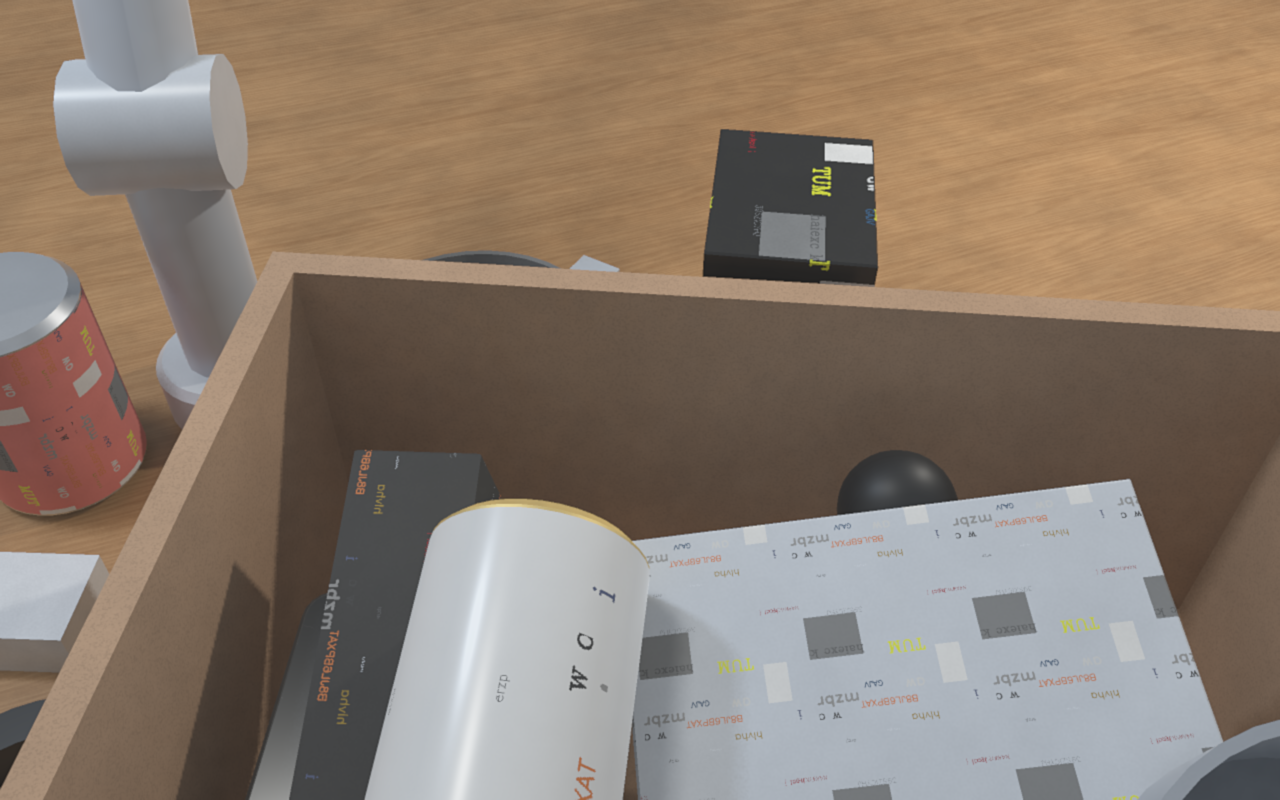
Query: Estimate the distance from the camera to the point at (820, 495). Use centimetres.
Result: 49.3 centimeters
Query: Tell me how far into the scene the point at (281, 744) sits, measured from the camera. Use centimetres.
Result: 35.9 centimeters
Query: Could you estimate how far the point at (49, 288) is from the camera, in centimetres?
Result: 51.6 centimeters
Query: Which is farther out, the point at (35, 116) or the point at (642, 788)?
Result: the point at (35, 116)
